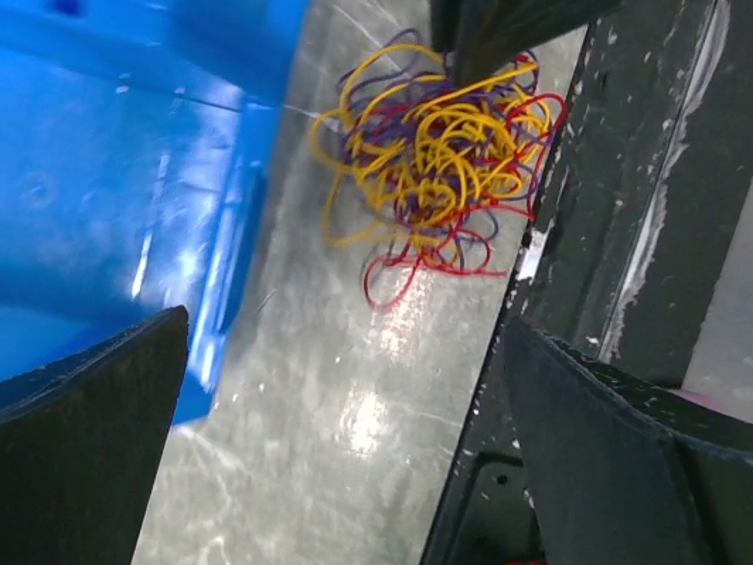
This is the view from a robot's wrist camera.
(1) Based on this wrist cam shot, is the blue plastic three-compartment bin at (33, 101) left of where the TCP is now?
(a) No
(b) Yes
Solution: b
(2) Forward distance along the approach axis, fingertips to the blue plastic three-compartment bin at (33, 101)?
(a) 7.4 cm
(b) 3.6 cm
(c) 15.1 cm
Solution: c
